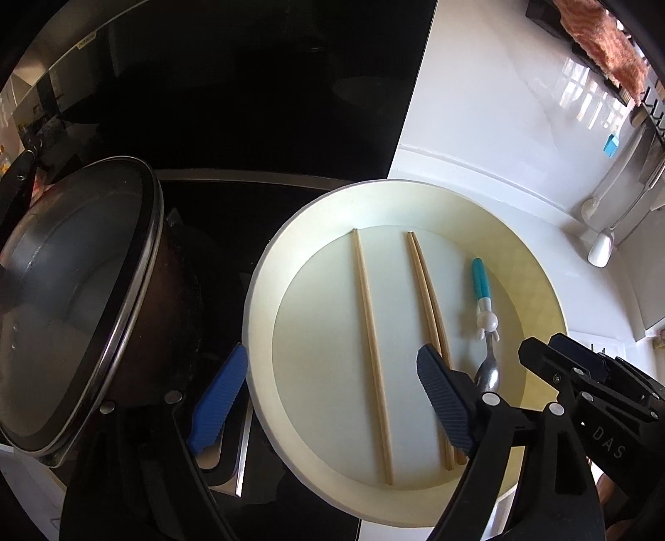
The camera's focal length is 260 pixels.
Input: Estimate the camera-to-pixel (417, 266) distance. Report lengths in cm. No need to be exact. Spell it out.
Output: twenty-five centimetres
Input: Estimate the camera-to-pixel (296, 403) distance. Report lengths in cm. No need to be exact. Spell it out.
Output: eighteen centimetres
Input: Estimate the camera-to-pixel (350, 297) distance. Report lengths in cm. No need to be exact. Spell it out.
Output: twenty-three centimetres
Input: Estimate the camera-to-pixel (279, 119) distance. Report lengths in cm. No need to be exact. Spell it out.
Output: twenty-six centimetres
